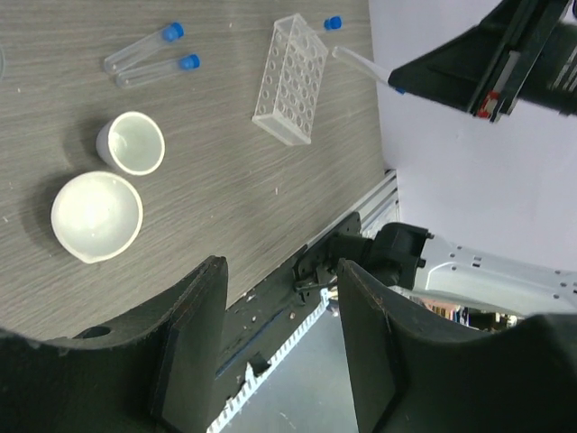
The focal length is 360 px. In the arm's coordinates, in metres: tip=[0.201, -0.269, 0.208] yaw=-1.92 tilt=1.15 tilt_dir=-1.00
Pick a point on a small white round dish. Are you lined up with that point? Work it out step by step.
Small white round dish: pixel (96, 209)
Spot straight below the gripper: (84, 233)
Gap right in the picture ≈ 0.011 m
Gap up in the picture ≈ 0.018 m
Picture right, in the arm's axes = (cos(yaw), sin(yaw)) = (cos(-1.92), sin(-1.92)) = (-0.342, -0.940)
Picture up, in the arm's axes = (-sin(yaw), cos(yaw)) = (0.940, -0.342)
Move = gap right × picture right + gap up × picture up = 0.011 × (-0.342, -0.940) + 0.018 × (0.940, -0.342) = (0.013, -0.016) m
Goal = tip + move = (0.201, -0.269) + (0.013, -0.016) = (0.214, -0.285) m
Distance to move = √(0.013² + (-0.016)²) = 0.021 m
Lined up (within 0.02 m)? 0.021 ≥ 0.02, so no
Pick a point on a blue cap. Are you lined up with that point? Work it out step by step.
Blue cap: pixel (173, 32)
Spot straight below the gripper: (84, 233)
Gap right in the picture ≈ 0.079 m
Gap up in the picture ≈ 0.171 m
Picture right, in the arm's axes = (cos(yaw), sin(yaw)) = (cos(-1.92), sin(-1.92)) = (-0.342, -0.940)
Picture up, in the arm's axes = (-sin(yaw), cos(yaw)) = (0.940, -0.342)
Move = gap right × picture right + gap up × picture up = 0.079 × (-0.342, -0.940) + 0.171 × (0.940, -0.342) = (0.134, -0.133) m
Goal = tip + move = (0.201, -0.269) + (0.134, -0.133) = (0.335, -0.402) m
Distance to move = √(0.134² + (-0.133)²) = 0.189 m
Lined up (within 0.02 m)? 0.189 ≥ 0.02, so no
